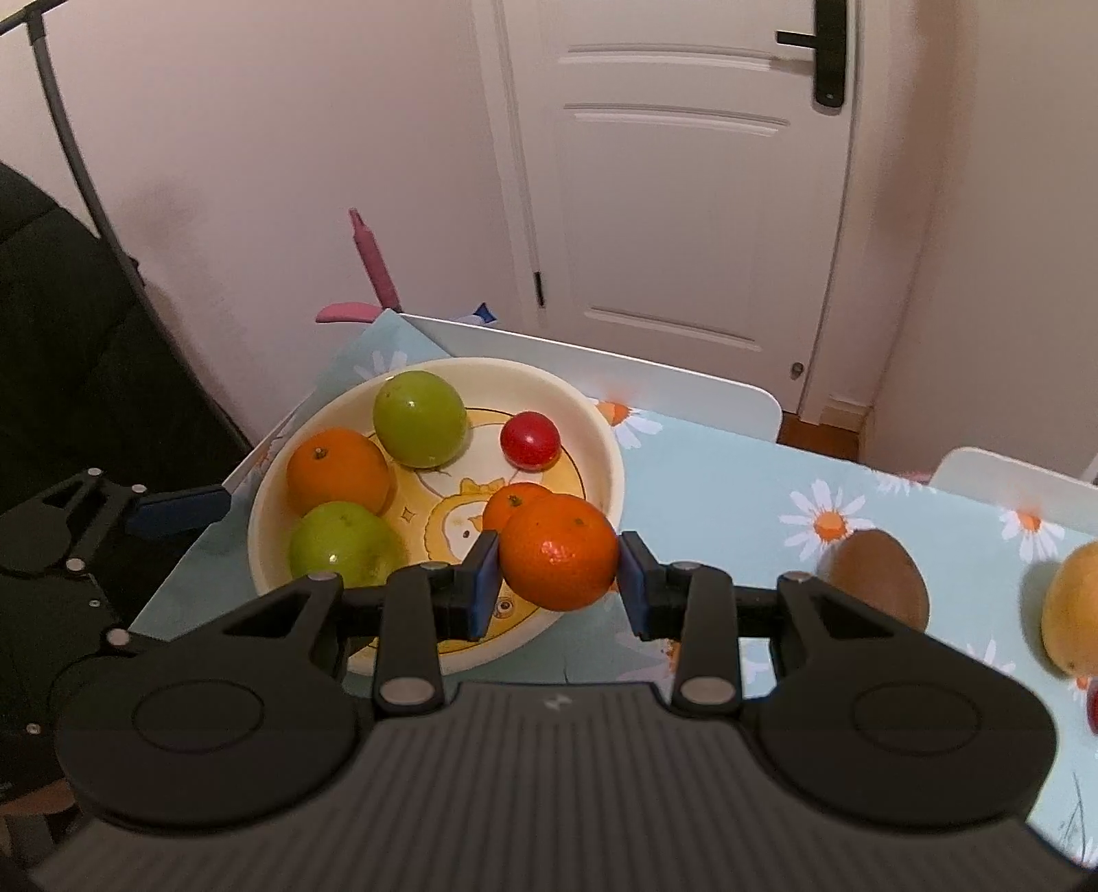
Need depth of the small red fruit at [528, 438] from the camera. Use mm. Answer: 269 mm.
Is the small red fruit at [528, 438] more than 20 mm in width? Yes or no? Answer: Yes.
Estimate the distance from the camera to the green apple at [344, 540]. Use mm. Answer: 203 mm.
